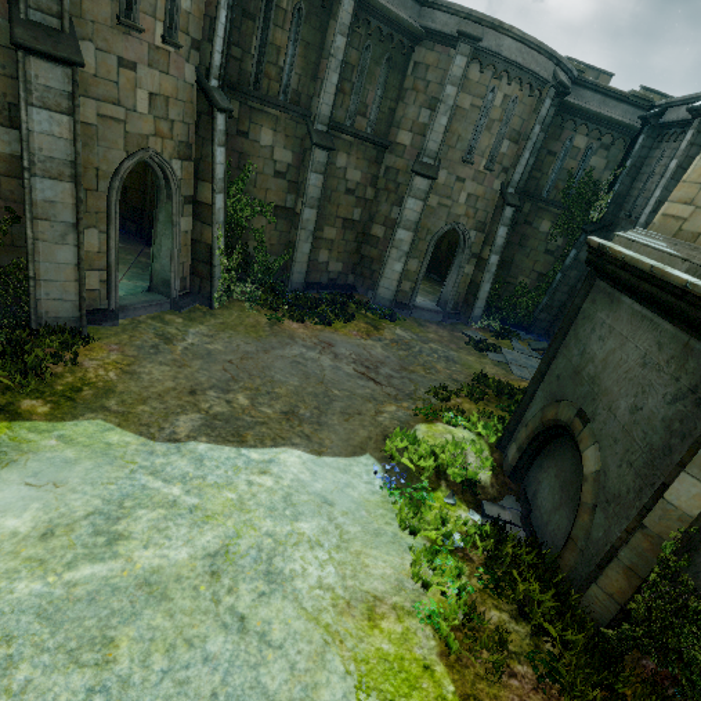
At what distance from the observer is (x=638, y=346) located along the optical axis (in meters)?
6.42

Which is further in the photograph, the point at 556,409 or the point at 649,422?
the point at 556,409

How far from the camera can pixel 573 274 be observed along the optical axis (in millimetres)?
19706

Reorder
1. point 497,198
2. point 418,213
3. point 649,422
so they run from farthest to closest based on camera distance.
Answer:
point 497,198
point 418,213
point 649,422

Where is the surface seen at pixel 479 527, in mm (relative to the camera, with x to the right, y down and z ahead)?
(2300, 3167, 7561)

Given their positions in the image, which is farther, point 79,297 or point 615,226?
point 615,226

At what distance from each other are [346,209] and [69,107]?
1006cm

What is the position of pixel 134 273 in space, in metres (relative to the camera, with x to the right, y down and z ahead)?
(-6.76, -2.39, 14.65)

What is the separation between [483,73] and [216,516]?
1701cm

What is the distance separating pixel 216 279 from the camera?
13.7m

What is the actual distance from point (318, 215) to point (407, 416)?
901 centimetres

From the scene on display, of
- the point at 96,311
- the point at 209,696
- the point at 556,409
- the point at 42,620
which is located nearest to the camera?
the point at 209,696

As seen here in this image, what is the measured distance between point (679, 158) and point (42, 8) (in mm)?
17591

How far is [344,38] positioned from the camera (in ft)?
46.9

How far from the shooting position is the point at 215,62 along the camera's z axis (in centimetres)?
1164

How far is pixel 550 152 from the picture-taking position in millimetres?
18979

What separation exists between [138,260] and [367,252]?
8508mm

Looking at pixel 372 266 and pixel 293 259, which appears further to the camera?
pixel 372 266

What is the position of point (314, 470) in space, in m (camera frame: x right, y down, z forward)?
(-0.64, 2.20, 7.96)

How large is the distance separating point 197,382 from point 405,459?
4.85 meters

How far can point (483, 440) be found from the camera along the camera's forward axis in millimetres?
10230

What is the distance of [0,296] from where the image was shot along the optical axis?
9.95 m

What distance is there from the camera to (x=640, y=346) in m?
6.35
